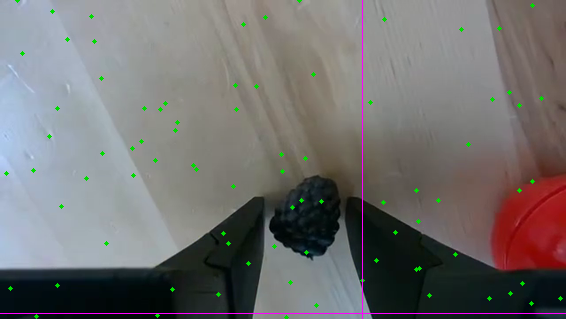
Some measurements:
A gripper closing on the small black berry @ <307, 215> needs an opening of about 2.2 centimetres.
